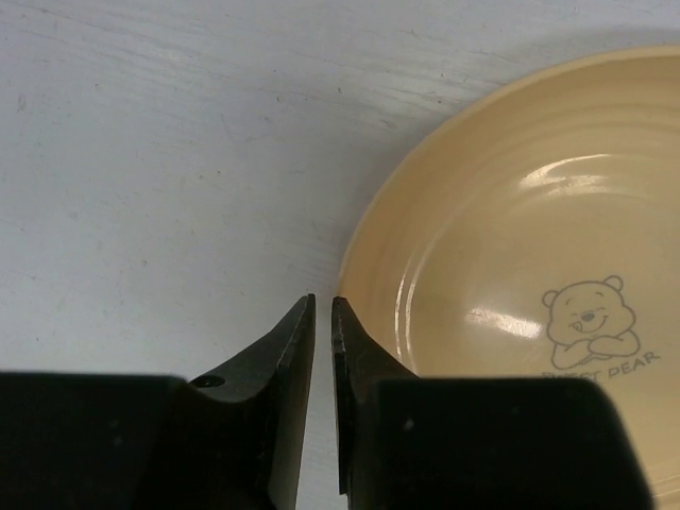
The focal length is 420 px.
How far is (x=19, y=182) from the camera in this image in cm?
19.8

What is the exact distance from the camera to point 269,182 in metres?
0.177

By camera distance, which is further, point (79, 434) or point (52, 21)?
point (52, 21)

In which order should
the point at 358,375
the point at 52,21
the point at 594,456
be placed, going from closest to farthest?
1. the point at 594,456
2. the point at 358,375
3. the point at 52,21

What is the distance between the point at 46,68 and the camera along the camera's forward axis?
0.594 feet

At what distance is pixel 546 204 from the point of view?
15.2 centimetres

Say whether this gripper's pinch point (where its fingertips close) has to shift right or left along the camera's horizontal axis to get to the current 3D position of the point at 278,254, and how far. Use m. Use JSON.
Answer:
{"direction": "left", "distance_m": 0.021}

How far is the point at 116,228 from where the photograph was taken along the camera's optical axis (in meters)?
0.195

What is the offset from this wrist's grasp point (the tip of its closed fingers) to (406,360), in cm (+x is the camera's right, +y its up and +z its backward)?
(3.5, -2.6, -2.9)

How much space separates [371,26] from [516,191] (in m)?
0.083

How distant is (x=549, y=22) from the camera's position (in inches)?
5.73

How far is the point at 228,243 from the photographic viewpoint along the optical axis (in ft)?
0.616

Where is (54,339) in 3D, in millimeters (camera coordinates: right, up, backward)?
(-152, -41, -218)

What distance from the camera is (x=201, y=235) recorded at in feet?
0.620

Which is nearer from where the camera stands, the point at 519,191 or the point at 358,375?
the point at 358,375

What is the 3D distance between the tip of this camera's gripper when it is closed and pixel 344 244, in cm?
3.8

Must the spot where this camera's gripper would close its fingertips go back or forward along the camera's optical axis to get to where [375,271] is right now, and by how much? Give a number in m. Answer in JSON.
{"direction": "forward", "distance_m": 0.020}

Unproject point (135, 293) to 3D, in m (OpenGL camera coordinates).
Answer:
(-0.100, -0.016, -0.203)

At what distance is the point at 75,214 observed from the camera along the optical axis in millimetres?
197

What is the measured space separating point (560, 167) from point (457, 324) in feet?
0.233

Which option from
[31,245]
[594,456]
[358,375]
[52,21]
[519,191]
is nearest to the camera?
[594,456]

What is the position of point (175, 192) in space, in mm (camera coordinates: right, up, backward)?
(-74, 31, -186)

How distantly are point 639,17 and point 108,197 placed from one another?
22.2cm

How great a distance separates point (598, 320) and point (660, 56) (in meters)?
0.094

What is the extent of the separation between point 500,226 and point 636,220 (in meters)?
0.047

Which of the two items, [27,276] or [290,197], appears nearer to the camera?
[290,197]

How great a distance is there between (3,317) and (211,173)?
5.79 inches
